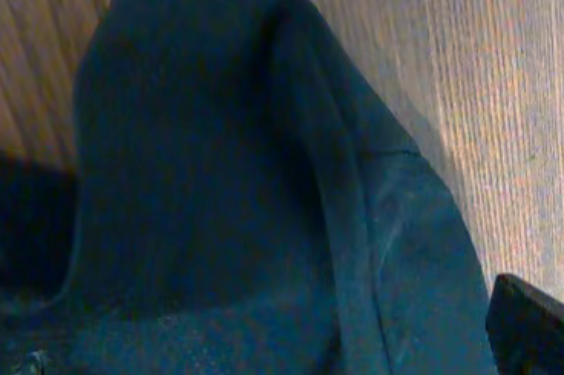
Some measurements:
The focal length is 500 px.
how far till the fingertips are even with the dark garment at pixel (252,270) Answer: 2cm.
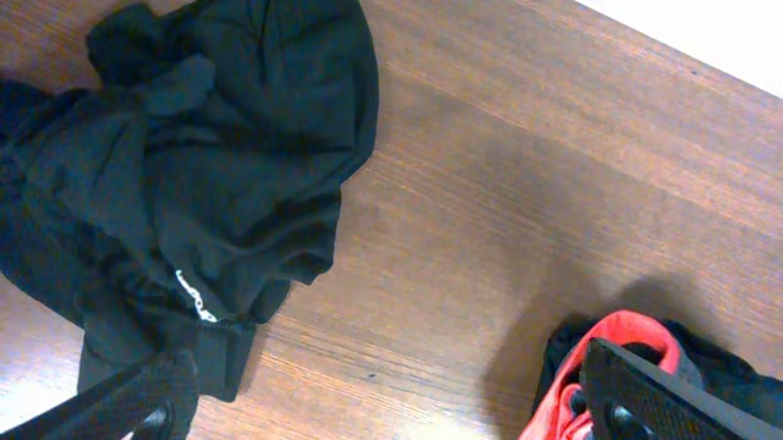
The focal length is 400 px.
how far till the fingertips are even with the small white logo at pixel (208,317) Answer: 16cm.
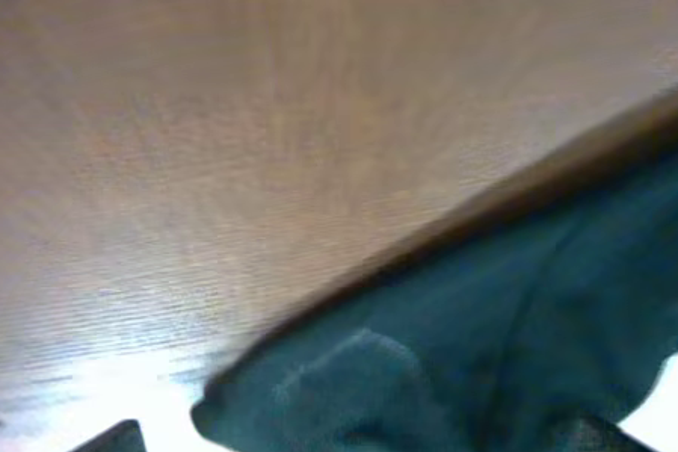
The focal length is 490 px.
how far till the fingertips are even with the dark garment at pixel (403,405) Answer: 9cm.
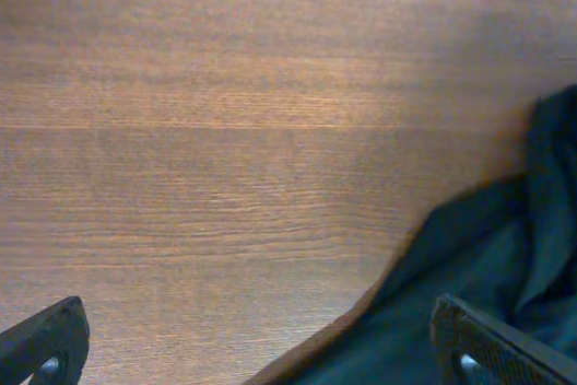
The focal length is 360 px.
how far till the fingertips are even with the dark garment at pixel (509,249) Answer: 18cm.
